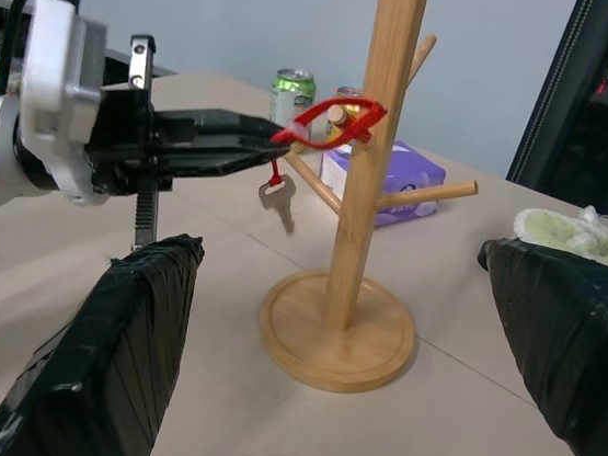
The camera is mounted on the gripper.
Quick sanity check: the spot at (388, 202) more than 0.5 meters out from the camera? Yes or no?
no
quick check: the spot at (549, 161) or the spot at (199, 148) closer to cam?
The spot at (199, 148) is closer.
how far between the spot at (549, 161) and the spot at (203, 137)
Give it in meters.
Straight line: 0.809 meters.
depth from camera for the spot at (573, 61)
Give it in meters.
It's roughly 0.737 meters from the lens.
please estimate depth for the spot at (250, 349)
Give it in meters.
0.324 meters.
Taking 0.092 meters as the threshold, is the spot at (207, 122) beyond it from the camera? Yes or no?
yes
